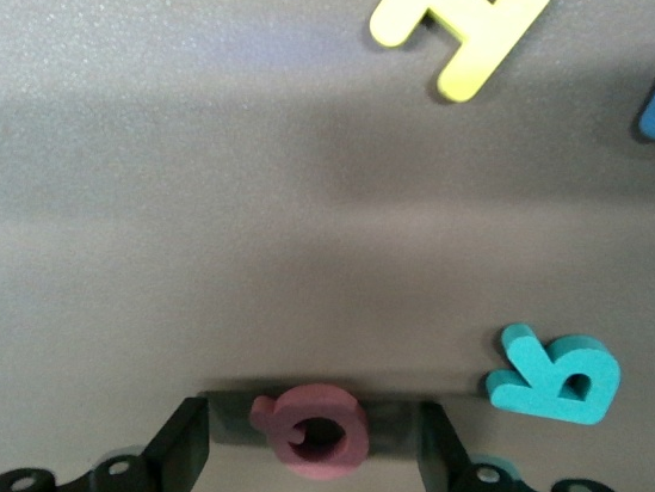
Tell me if point x=155, y=431 is nearer to the camera than 70 mm.
nope
Please tell me whether point x=334, y=19 or point x=78, y=474 is farther from the camera.
It would be point x=78, y=474.
Please report the distance between the lens and point x=74, y=406.
About 157 mm from the camera.
How much farther from the camera is point x=618, y=491 than point x=217, y=195?
It's 22 mm farther away.
Is point x=192, y=404 less than 60 mm out from the lens?
nope
